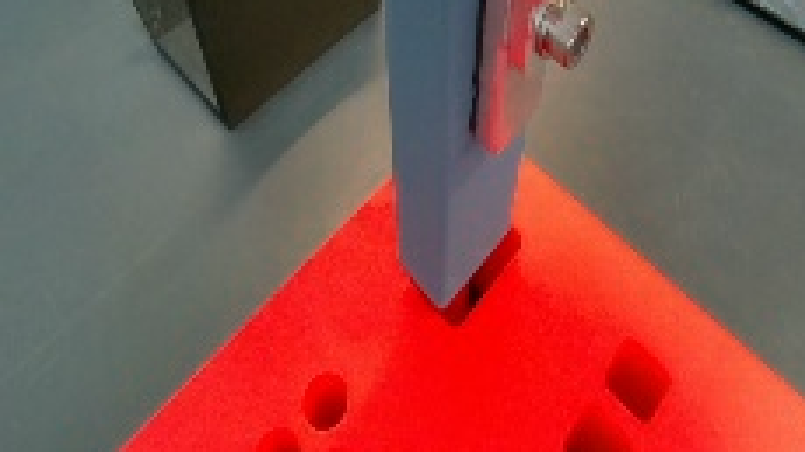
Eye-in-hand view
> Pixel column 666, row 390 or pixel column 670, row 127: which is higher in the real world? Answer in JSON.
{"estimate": "pixel column 666, row 390"}
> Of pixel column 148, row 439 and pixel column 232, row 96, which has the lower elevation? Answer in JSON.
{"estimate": "pixel column 232, row 96"}
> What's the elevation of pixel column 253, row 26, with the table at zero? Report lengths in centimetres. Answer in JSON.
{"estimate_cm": 3.9}
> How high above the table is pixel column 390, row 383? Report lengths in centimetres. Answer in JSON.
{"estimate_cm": 5.0}
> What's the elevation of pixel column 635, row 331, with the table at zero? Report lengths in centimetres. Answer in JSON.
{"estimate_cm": 5.0}
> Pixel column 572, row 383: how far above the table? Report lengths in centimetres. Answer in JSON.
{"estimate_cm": 5.0}
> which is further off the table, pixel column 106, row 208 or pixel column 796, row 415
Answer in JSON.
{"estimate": "pixel column 796, row 415"}
